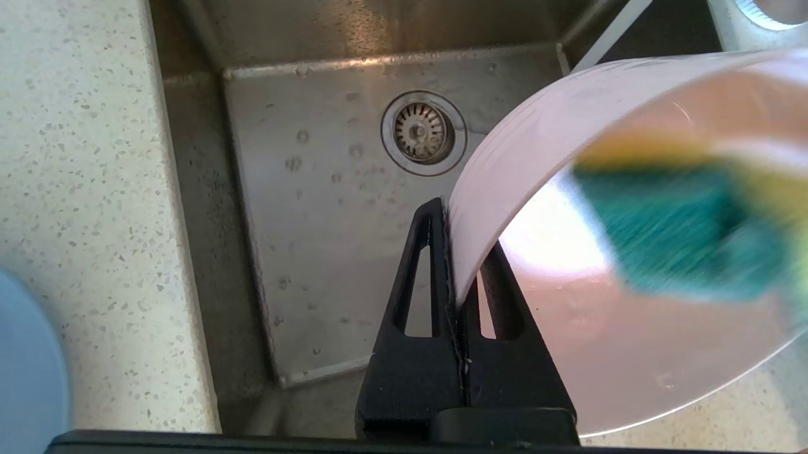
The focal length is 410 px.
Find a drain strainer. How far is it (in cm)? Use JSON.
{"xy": [421, 120], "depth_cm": 54.4}
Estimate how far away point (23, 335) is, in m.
0.22
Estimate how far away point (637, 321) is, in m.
0.17
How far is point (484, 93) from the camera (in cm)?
56.9
